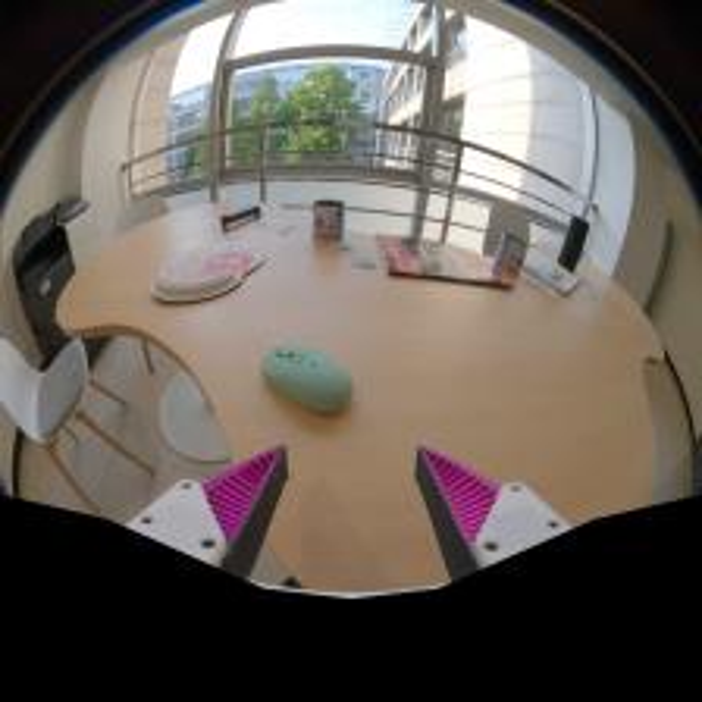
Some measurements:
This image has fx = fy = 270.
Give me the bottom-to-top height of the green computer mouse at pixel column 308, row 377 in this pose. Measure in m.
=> ~0.029 meters
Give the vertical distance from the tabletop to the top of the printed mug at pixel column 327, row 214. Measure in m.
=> ~0.081 meters
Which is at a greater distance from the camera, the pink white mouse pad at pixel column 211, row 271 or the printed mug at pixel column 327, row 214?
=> the printed mug
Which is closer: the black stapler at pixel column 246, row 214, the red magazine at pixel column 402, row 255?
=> the red magazine
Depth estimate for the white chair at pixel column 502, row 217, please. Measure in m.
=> ~1.293 meters
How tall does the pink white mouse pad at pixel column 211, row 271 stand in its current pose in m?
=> ~0.022 meters
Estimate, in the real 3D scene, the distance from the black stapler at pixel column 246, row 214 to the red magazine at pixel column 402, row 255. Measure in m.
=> ~0.460 meters
